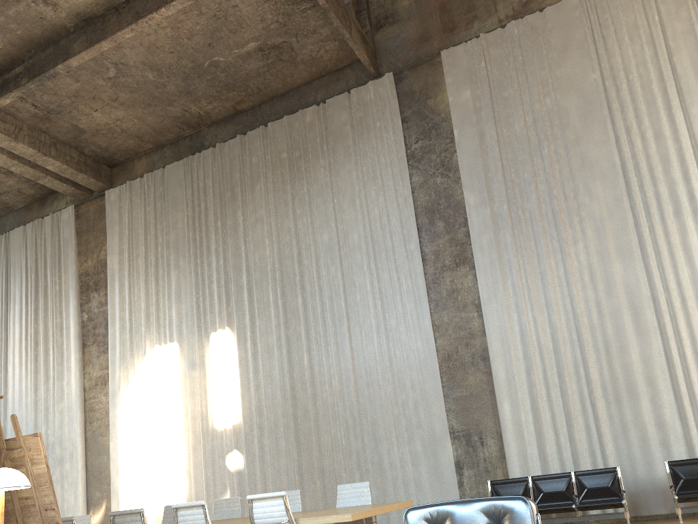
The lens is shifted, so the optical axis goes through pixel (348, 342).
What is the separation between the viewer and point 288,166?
12385mm

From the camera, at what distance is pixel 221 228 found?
12.9 meters

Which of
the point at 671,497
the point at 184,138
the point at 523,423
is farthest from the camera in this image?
the point at 184,138

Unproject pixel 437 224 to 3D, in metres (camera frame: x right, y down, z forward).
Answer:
(1.62, -2.15, 10.92)

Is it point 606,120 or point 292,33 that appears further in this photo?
point 292,33

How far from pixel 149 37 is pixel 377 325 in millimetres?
6729

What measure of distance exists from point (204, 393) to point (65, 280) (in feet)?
17.6

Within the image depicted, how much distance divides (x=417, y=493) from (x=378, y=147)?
651cm

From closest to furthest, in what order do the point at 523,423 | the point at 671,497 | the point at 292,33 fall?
the point at 671,497 < the point at 523,423 < the point at 292,33

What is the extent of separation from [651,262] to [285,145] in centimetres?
744

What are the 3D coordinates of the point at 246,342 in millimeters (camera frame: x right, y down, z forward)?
(-2088, -5, 12190)

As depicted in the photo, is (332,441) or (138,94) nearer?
(332,441)

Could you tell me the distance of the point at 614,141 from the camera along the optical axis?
31.6 ft

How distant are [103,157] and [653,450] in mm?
13374

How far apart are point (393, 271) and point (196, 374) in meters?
4.79

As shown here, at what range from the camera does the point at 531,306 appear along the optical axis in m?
9.80

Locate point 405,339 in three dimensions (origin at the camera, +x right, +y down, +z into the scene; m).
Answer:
(1.01, -0.06, 10.65)

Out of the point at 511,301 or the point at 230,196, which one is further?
the point at 230,196

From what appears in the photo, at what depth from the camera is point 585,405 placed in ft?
30.2

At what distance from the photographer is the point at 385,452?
34.4 feet

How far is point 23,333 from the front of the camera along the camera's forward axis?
1528cm

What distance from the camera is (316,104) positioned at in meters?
12.4

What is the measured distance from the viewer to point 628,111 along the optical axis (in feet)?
31.4
